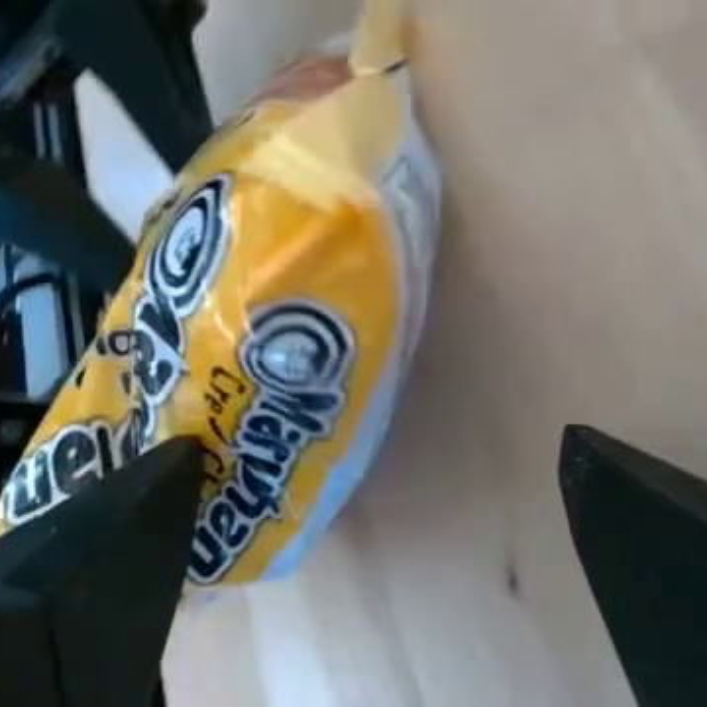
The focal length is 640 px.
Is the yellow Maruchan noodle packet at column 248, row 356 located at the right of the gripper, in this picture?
No
